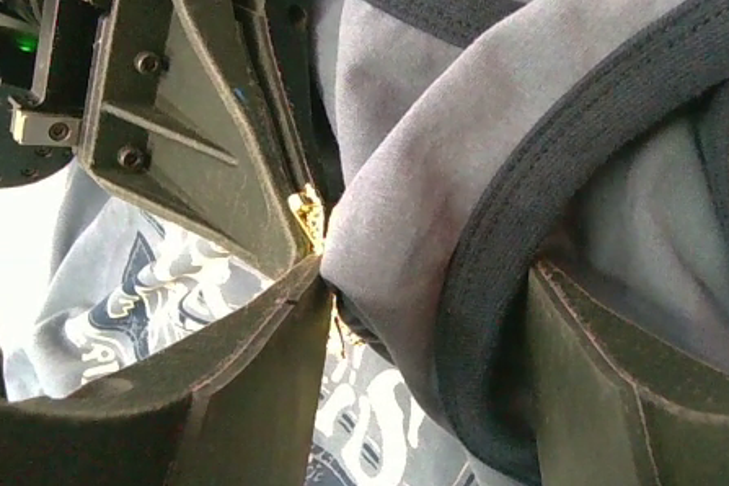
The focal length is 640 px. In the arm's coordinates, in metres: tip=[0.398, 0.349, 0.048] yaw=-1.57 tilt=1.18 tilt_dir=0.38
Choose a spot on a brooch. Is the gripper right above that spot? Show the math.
Brooch: pixel (304, 212)
Going straight down, the gripper lands at: (425, 265)
Error right in the picture ≈ -0.029 m
Error up in the picture ≈ 0.013 m
Picture right, in the arm's axes = (cos(yaw), sin(yaw)) = (cos(-1.57), sin(-1.57)) = (0.001, -1.000)
Picture up, in the arm's axes = (-sin(yaw), cos(yaw)) = (1.000, 0.001)
Move = error right × picture right + error up × picture up = -0.029 × (0.001, -1.000) + 0.013 × (1.000, 0.001) = (0.013, 0.029) m
New position = tip + move = (0.398, 0.349) + (0.013, 0.029) = (0.411, 0.378) m
Length of the move = √(0.013² + 0.029²) = 0.032 m
Lined up (within 0.02 m)? 0.032 ≥ 0.02, so no
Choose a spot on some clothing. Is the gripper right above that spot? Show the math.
Clothing: pixel (447, 134)
Going straight down, the gripper lands at: (425, 265)
Error right in the picture ≈ 0.017 m
Error up in the picture ≈ 0.026 m
Picture right, in the arm's axes = (cos(yaw), sin(yaw)) = (cos(-1.57), sin(-1.57)) = (0.001, -1.000)
Picture up, in the arm's axes = (-sin(yaw), cos(yaw)) = (1.000, 0.001)
Move = error right × picture right + error up × picture up = 0.017 × (0.001, -1.000) + 0.026 × (1.000, 0.001) = (0.026, -0.017) m
New position = tip + move = (0.398, 0.349) + (0.026, -0.017) = (0.424, 0.332) m
Length of the move = √(0.026² + (-0.017)²) = 0.031 m
Lined up (within 0.02 m)? 0.031 ≥ 0.02, so no
